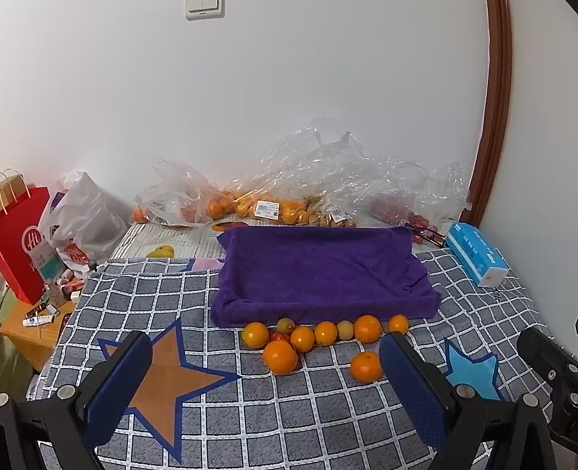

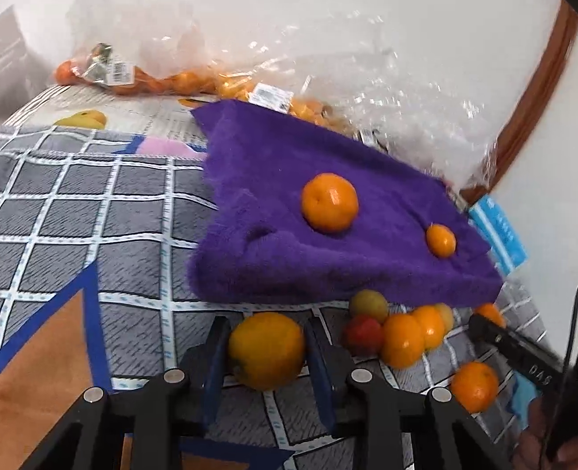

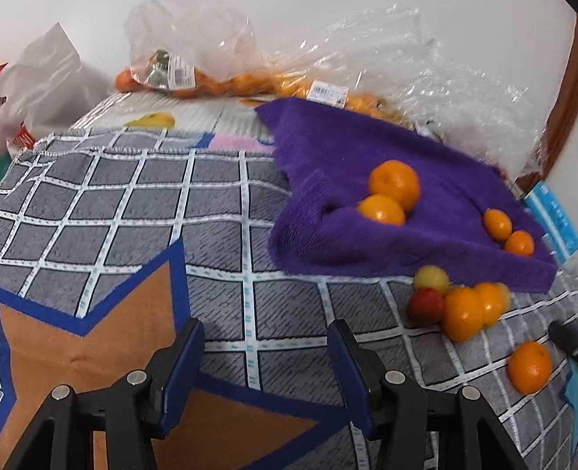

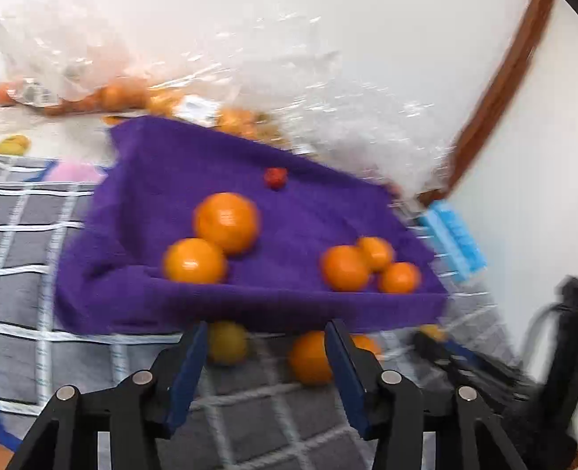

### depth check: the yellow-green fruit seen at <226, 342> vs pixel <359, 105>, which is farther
Pixel <359, 105>

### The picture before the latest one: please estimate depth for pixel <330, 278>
Approx. 15.7cm

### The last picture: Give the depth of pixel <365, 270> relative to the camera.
Approx. 21.8cm

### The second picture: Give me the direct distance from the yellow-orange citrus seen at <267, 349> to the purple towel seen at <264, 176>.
Approx. 15.3cm

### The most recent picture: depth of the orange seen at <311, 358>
Approx. 14.1cm

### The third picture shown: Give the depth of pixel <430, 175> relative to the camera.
Approx. 30.1cm

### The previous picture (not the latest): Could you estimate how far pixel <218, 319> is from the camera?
Approx. 12.0cm

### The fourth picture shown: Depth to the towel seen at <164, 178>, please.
Approx. 21.1cm

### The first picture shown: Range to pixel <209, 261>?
Approx. 47.1cm

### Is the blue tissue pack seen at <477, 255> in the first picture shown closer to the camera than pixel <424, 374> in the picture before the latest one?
No

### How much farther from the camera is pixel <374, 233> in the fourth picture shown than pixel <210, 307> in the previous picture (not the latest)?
22.6cm

